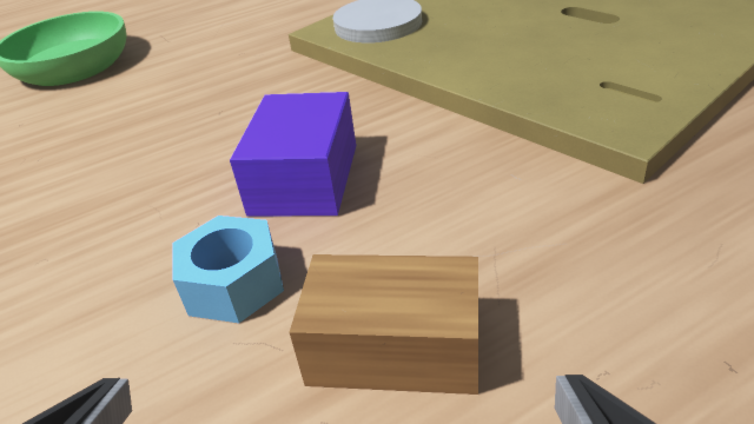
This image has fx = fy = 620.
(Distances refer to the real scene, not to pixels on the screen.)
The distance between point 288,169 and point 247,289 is 2.0 in.
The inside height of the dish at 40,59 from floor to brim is 0.6 in.
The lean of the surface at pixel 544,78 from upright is 90 degrees.
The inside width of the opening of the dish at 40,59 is 2.7 in.
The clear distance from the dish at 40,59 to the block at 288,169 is 5.8 in.
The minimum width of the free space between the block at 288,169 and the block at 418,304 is 1.8 in.
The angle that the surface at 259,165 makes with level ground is 89 degrees.
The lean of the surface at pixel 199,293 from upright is 0 degrees.
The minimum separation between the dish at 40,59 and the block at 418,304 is 9.4 in.
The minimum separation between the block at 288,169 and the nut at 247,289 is 0.8 in.
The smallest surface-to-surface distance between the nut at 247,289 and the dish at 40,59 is 7.5 in.
